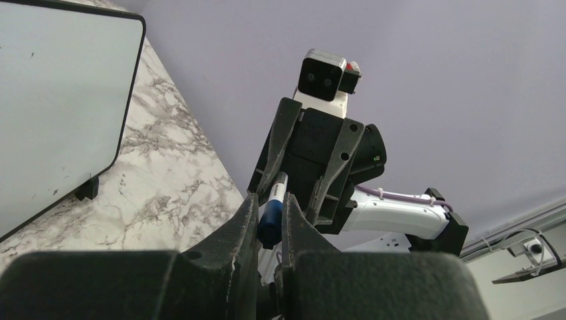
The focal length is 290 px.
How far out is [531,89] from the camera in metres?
0.699

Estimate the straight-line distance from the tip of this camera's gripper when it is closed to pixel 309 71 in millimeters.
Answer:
184

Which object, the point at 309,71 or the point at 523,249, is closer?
the point at 309,71

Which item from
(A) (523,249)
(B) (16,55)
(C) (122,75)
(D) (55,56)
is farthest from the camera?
(A) (523,249)

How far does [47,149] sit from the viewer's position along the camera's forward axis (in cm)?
26.7

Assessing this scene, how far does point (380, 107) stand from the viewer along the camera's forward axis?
0.763 metres

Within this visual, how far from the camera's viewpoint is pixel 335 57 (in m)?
0.290

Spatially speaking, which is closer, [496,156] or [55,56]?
[55,56]

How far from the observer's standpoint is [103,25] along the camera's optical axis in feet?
0.891

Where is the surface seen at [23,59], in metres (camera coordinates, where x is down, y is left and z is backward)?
(-0.074, 0.188, -0.205)

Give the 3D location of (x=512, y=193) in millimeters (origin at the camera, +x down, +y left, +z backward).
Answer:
(80, -600, -756)

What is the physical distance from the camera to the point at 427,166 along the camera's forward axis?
2.539 ft

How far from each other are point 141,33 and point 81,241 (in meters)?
0.261

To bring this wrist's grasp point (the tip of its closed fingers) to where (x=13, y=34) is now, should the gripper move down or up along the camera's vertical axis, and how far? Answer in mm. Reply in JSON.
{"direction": "up", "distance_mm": 105}

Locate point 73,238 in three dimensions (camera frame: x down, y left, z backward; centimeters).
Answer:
(8.9, 25.3, -34.0)

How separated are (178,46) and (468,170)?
87.2 cm

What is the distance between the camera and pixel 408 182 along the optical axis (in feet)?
2.587

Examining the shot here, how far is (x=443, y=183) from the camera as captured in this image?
77.6 cm

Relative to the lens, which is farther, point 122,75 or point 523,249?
point 523,249

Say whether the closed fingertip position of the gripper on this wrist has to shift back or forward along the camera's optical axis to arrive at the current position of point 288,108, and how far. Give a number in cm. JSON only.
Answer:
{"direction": "forward", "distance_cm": 13.0}

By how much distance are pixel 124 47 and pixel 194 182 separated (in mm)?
369

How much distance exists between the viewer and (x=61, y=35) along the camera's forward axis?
228mm

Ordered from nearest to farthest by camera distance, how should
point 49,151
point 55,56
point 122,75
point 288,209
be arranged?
point 288,209 → point 55,56 → point 49,151 → point 122,75

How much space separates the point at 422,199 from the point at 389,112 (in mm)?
351

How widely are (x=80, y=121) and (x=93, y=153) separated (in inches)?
2.47

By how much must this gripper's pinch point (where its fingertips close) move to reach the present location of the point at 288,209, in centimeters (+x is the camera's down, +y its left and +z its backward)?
(-0.1, -0.8, 3.3)

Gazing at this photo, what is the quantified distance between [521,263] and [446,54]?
595 mm
